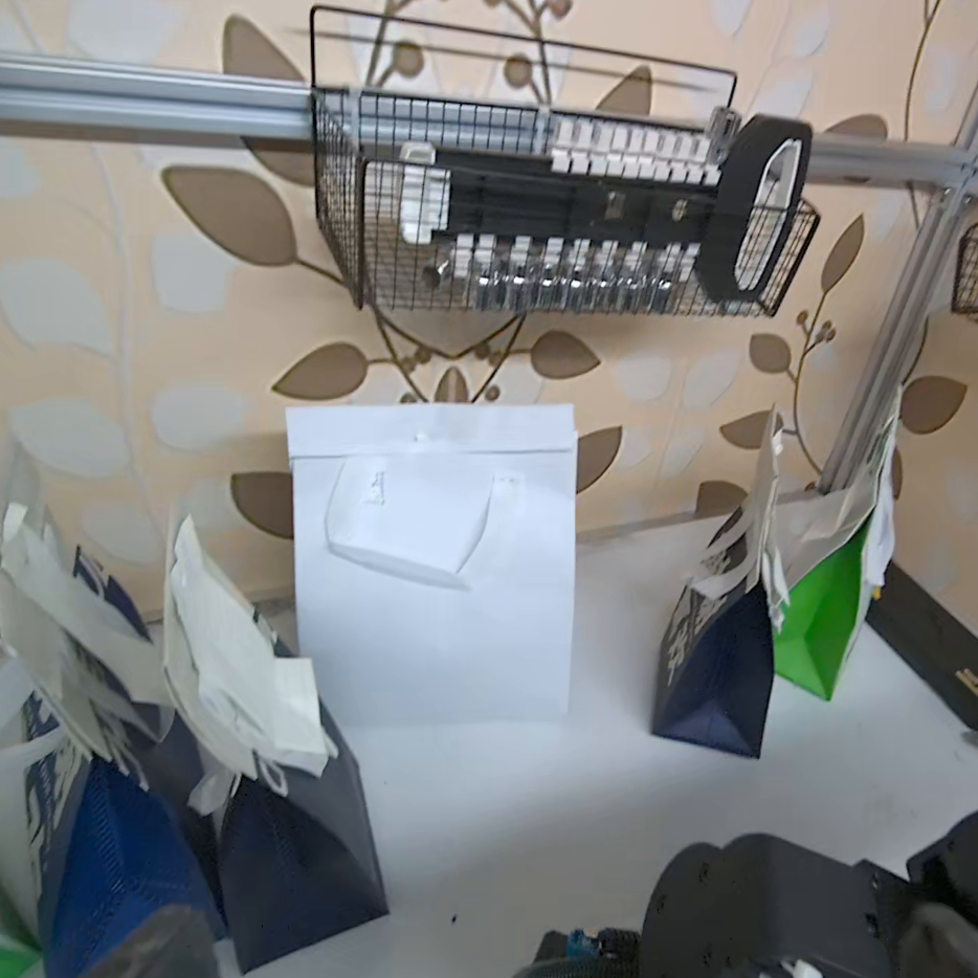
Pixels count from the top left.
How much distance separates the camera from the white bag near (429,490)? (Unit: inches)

22.3 in

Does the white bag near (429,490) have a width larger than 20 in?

Nope

